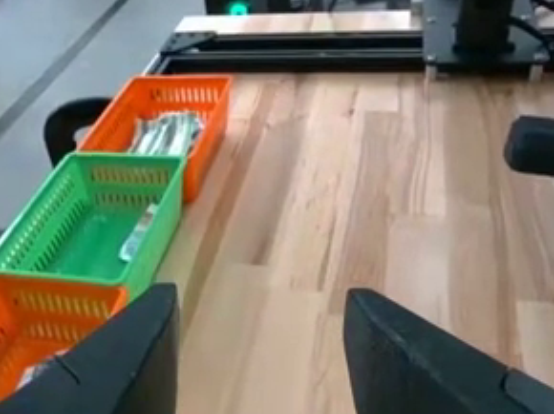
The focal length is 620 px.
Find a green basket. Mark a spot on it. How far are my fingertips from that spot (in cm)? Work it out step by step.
Where the fingertips would meet: pixel (275, 323), depth ~ 11.0 cm
Green basket: pixel (58, 245), depth ~ 51.9 cm
Ahead = object depth - fingertip depth = 51.9 - 11.0 = 40.9 cm
Right of the fingertips ~ -14.3 cm
Down from the fingertips ~ 0.6 cm
Total distance = sqrt(ahead**2 + right**2 + down**2) = sqrt(40.9**2 + (-14.3)**2 + 0.6**2) = 43.3 cm
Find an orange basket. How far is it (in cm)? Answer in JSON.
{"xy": [20, 317], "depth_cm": 44.8}
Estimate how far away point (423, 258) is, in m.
0.469
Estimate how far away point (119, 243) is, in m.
0.527
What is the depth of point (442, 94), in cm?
65.4
